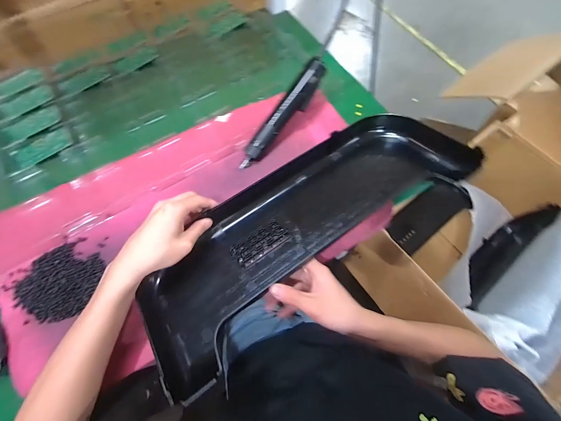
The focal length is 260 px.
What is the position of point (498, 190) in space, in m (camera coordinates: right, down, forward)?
(0.796, -0.072, 0.949)

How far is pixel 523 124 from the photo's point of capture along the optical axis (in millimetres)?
855

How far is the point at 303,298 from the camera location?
0.32 m

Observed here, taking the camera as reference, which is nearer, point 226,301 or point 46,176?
point 226,301

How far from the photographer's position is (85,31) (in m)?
0.84

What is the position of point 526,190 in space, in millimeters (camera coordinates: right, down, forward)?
(815, -67, 862)

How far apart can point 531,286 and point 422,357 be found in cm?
56.8

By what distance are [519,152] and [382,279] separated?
0.58m

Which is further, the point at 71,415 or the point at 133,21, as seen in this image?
the point at 133,21

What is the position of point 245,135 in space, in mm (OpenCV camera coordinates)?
(-65, -139, 479)

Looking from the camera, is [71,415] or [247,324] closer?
[71,415]

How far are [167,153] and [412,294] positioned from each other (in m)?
0.68

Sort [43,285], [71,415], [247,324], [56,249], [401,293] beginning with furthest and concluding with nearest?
[401,293] > [247,324] > [56,249] > [43,285] > [71,415]

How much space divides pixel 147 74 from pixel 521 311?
40.53 inches

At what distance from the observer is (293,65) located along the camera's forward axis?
0.55 m

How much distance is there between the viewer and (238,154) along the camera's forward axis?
464 mm

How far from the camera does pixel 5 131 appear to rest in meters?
0.52

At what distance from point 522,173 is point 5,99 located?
54.57 inches

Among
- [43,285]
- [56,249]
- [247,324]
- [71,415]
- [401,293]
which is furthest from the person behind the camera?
[401,293]

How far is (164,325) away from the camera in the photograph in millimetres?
318

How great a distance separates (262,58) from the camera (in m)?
0.57

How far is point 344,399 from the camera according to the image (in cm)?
34.6

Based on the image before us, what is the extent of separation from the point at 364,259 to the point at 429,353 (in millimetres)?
443
